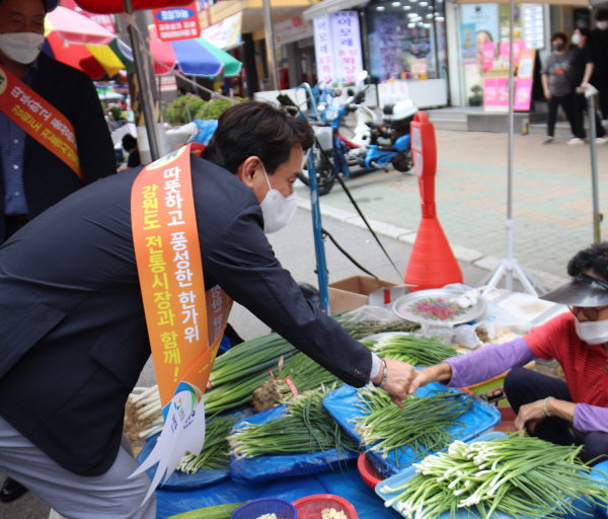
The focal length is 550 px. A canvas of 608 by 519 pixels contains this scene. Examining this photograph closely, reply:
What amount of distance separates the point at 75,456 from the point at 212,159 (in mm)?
951

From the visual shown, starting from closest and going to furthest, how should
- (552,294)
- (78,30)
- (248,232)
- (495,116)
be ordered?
(248,232) < (552,294) < (78,30) < (495,116)

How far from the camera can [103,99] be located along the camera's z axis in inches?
900

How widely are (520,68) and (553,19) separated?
108cm

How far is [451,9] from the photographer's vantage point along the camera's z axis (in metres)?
14.3

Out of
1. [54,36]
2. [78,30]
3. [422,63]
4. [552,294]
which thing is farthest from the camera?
[422,63]

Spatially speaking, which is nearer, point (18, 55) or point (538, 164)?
point (18, 55)

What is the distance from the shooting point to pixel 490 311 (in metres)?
3.51

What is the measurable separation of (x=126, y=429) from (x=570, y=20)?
39.2ft

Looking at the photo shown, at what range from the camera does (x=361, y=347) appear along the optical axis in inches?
70.2

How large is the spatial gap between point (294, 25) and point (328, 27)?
4387mm

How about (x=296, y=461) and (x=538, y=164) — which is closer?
(x=296, y=461)

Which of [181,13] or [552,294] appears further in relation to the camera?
[181,13]

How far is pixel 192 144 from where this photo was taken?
1838 mm

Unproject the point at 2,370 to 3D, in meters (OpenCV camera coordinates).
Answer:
(-0.76, 0.28, 1.38)

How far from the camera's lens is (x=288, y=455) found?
2234mm

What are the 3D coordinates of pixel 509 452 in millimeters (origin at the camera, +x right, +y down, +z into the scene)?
(667, 627, 1780)

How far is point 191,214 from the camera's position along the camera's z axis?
4.79 ft

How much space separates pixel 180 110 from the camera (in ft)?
49.9

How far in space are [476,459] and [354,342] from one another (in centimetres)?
54

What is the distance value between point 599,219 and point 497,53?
10753mm

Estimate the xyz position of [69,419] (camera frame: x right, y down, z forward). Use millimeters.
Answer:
(-624, 425, 1458)

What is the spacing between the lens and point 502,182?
794 cm
